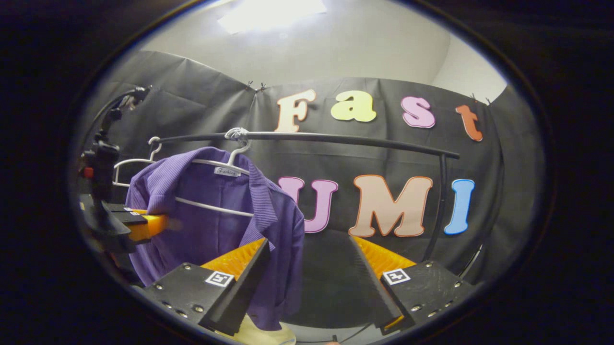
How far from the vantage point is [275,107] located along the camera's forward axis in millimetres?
905

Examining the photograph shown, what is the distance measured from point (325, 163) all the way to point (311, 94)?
0.531m

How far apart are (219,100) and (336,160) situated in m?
0.846

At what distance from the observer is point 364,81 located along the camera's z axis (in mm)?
732

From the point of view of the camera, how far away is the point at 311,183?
69.4 centimetres

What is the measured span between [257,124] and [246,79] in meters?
0.604

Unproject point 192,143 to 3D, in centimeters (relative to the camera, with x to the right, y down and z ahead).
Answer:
(-60.2, -19.6, 60.4)

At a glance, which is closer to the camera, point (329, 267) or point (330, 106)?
point (329, 267)

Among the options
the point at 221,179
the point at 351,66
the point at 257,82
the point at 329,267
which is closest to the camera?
the point at 221,179

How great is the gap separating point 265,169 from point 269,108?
19.58 inches

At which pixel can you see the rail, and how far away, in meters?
[336,139], 0.278 meters

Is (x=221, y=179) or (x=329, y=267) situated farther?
(x=329, y=267)

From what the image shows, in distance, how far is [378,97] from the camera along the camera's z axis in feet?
2.214

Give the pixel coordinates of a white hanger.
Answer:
(233, 160)

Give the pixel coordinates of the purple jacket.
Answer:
(211, 211)

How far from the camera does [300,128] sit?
31.04 inches

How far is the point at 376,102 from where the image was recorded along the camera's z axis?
2.194 ft

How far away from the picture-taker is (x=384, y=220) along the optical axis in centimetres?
55.8

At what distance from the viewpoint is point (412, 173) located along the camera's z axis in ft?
1.762

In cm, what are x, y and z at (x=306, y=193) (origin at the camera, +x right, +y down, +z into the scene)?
(-0.7, 8.9, 70.2)
